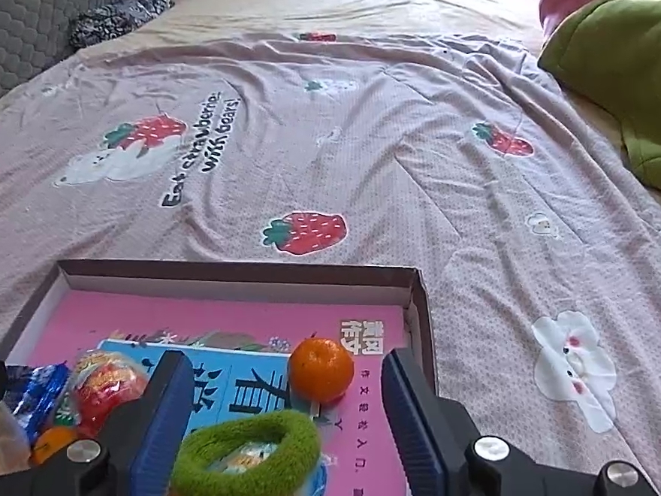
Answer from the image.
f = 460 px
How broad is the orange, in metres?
0.039
